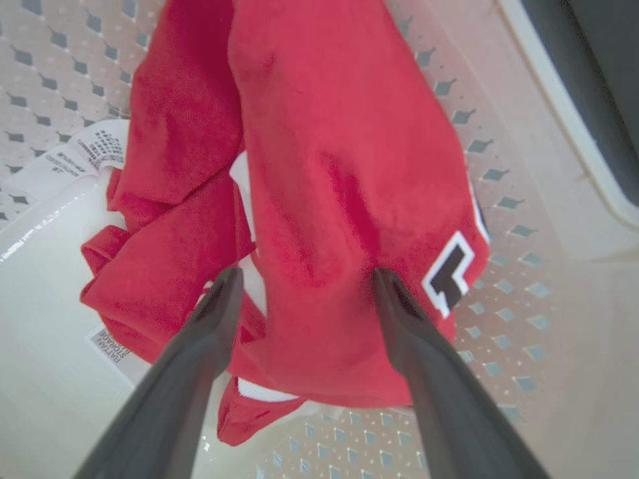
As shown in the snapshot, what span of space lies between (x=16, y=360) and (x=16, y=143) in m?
0.13

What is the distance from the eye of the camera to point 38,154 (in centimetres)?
17.2

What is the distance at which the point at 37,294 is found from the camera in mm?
188

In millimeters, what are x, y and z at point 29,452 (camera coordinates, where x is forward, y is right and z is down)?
(177, -176, 130)

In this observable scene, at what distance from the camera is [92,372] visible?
197 millimetres

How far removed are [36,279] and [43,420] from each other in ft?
0.29

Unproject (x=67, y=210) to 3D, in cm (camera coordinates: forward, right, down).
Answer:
(19.3, -15.5, -1.8)

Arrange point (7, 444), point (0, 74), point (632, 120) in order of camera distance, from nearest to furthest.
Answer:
point (0, 74) < point (7, 444) < point (632, 120)

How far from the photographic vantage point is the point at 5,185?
172mm

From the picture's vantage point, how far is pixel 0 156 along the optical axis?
159 millimetres

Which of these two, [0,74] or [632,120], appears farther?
[632,120]

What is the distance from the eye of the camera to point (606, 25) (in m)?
0.20

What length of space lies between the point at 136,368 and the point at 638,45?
37.7cm

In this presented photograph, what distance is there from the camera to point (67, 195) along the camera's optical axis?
7.56 inches

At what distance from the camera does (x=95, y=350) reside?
198mm

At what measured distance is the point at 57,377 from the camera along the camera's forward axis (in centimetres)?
19.1

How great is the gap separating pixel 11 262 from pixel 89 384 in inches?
3.51

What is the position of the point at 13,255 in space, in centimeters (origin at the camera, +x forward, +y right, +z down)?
(18.4, -18.4, 0.9)

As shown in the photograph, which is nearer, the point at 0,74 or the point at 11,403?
the point at 0,74

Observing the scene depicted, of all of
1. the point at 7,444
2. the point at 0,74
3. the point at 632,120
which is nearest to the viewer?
the point at 0,74

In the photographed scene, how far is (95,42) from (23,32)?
0.03m

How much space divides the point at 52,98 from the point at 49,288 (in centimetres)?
11.2
